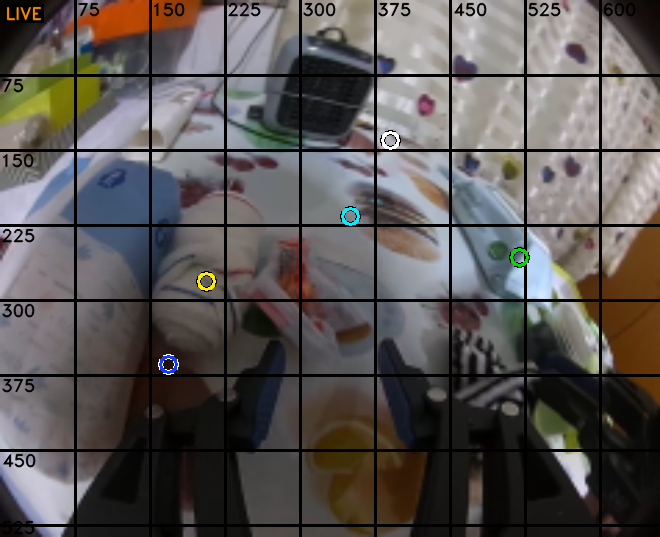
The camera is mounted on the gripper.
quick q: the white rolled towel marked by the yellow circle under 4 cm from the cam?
nope

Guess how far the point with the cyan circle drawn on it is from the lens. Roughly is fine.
22 cm

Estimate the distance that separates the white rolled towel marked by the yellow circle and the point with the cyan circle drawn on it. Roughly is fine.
15 cm

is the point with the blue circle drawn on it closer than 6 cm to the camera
nope

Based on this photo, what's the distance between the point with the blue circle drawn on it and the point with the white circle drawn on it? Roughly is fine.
45 cm

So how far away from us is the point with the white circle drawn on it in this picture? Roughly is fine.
39 cm

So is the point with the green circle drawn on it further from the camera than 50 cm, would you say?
nope

